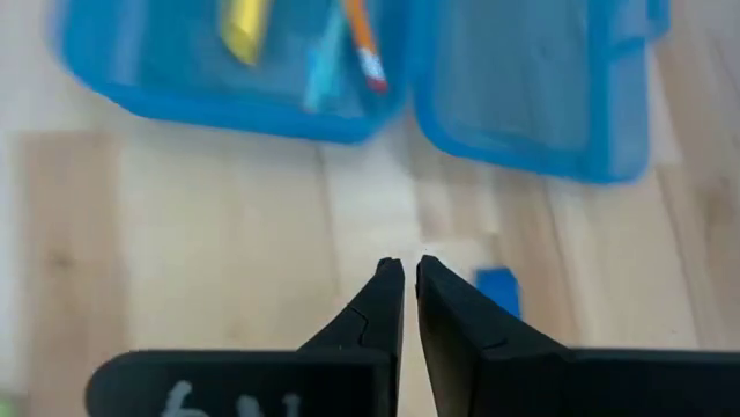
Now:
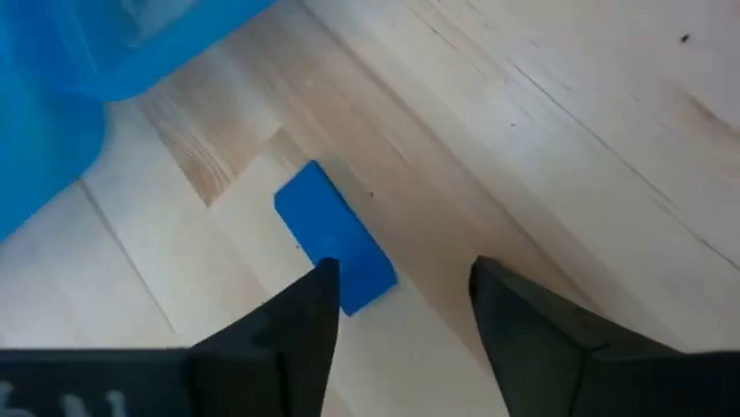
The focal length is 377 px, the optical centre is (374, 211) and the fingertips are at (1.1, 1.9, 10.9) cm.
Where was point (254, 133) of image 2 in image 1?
[478, 223]
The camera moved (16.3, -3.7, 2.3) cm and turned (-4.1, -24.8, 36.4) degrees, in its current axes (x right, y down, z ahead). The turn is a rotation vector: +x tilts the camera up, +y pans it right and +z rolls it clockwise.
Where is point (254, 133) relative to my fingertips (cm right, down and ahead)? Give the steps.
Same point in image 1: (478, 223)
Lens distortion: small
With the camera's turn undone = (478, 223) rotated by (4.1, 24.8, -36.4) degrees = (653, 57)
Shift in x = 653 − 254 = 399 px
Pixels from centre = 653 − 374 = 279 px
Depth = (focal length × move right − pixels from centre × move ahead) / shift = (377 × 16.3 − 279 × 2.3) / 399 = (6145.1 − 641.7) / 399 = 5503.4 / 399 = 13.8 cm
Right of the camera = (x − centre x) × depth / focal length = (254 − 374) × 13.8 / 377 = -4.4 cm
Down from the camera = (y − centre y) × depth / focal length = (133 − 211) × 13.8 / 377 = -2.9 cm
Offset = (right, down, depth) − fingertips = (-4.4, -2.9, 13.8) − (1.1, 1.9, 10.9) = (-5.5, -4.8, 2.9) cm
Would closing now pinch that exact spot? no
